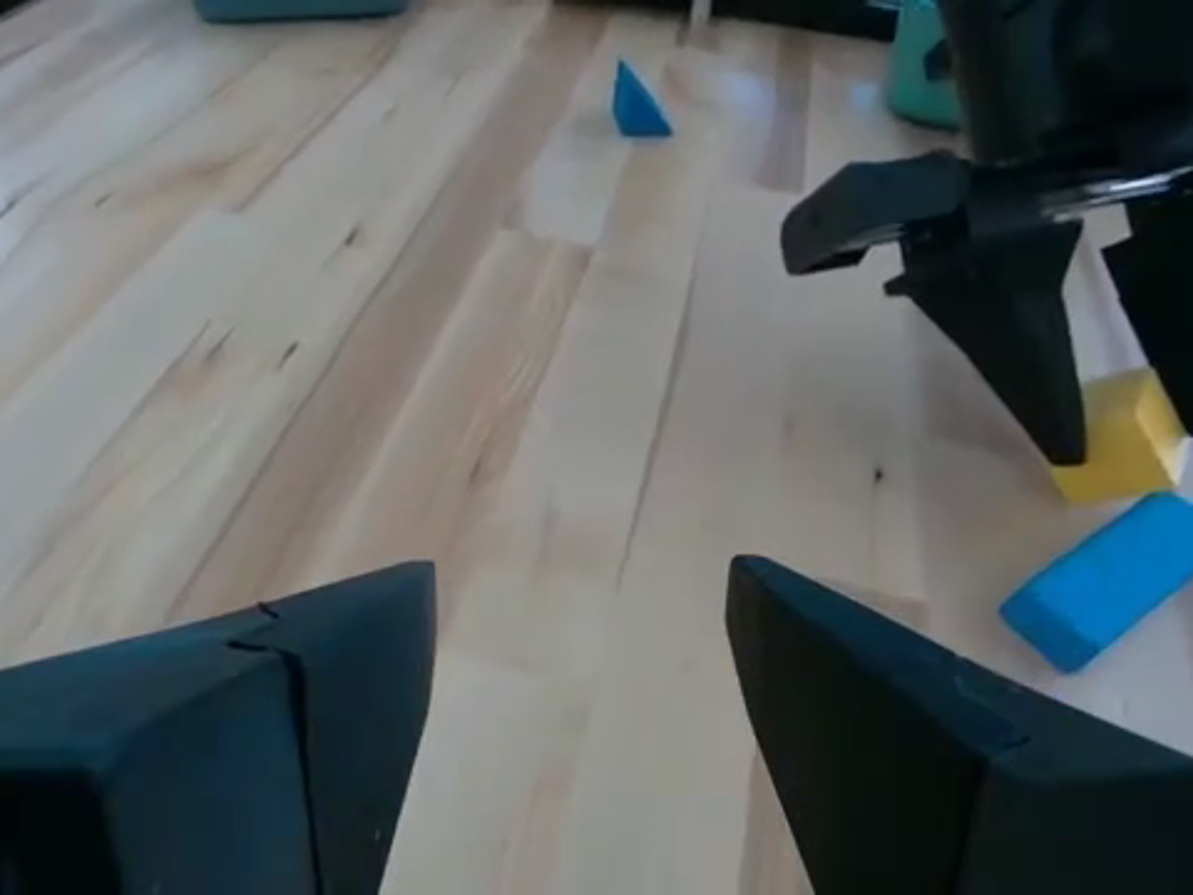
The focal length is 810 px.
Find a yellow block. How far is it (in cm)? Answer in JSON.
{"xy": [1134, 426], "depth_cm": 24.7}
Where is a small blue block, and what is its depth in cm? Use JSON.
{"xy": [1139, 558], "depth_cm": 23.7}
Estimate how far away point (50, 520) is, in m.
0.248
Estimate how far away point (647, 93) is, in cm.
42.2
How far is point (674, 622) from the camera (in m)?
0.233
